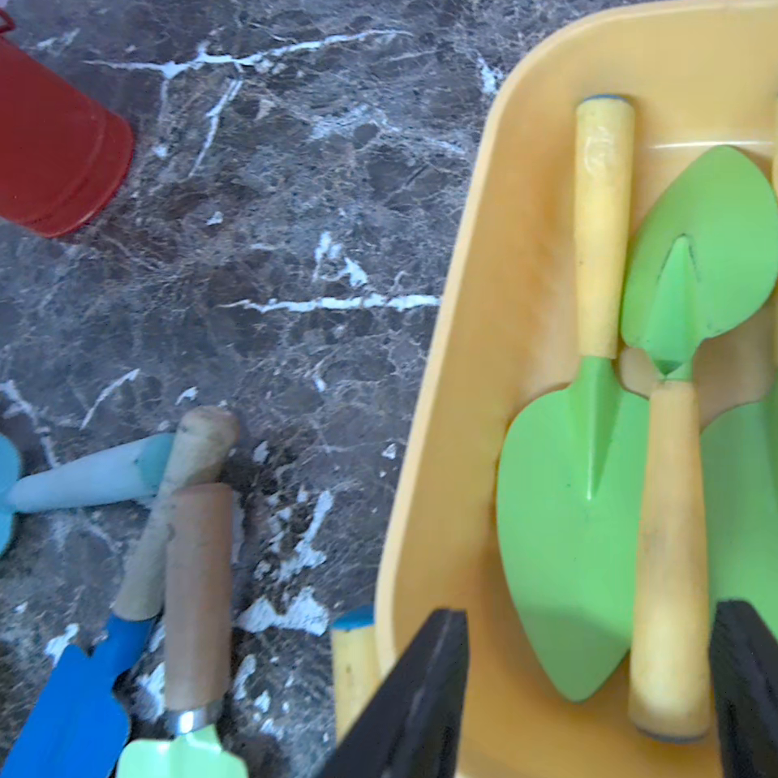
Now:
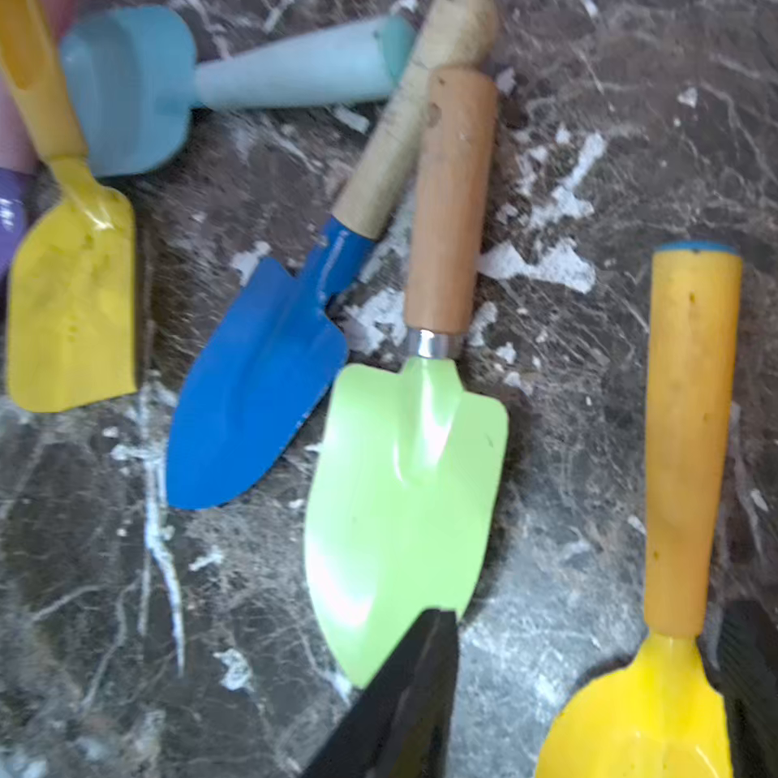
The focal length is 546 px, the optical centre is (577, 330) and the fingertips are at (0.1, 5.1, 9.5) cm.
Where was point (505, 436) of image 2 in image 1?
out of view
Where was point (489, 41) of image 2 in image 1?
[227, 445]
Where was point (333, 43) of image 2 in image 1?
[108, 466]
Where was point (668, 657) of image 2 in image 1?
out of view
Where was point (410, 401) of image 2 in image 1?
[177, 775]
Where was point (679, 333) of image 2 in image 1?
[345, 699]
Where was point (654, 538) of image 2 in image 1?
out of view
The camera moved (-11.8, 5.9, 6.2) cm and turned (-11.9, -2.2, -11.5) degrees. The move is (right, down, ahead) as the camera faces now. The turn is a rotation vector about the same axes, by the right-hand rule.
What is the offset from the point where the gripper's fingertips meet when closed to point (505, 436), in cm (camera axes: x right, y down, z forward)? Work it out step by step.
In image 1: out of view, so can't triangulate
Estimated depth ~ 17.3 cm
Right of the camera ~ -2.3 cm
Down from the camera ~ 3.2 cm
From the fingertips = (right, down, depth) - fingertips = (-2.3, 3.2, 17.3) - (0.1, 5.1, 9.5) = (-2.4, -1.9, 7.8) cm
Would closing now pinch that exact spot? no
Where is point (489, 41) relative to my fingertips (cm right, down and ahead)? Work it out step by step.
In image 1: (227, 445)
Lens distortion: small
Corrected for the turn = (227, 445) rotated by (11.9, 2.2, 11.5) degrees = (254, 262)
Shift in x = 254 - 489 = -235 px
Pixels from centre = 254 - 577 = -323 px
Depth = (focal length * move right - pixels from centre * move ahead) / shift = (546 * (-11.8) - (-323) * 6.2) / (-235) = (-6442.8 - (-2002.6)) / (-235) = -4440.2 / (-235) = 18.9 cm
Right of the camera ~ -3.0 cm
Down from the camera ~ -9.3 cm
From the fingertips = (right, down, depth) - fingertips = (-3.0, -9.3, 18.9) - (0.1, 5.1, 9.5) = (-3.1, -14.4, 9.4) cm
Would closing now pinch that exact spot? no
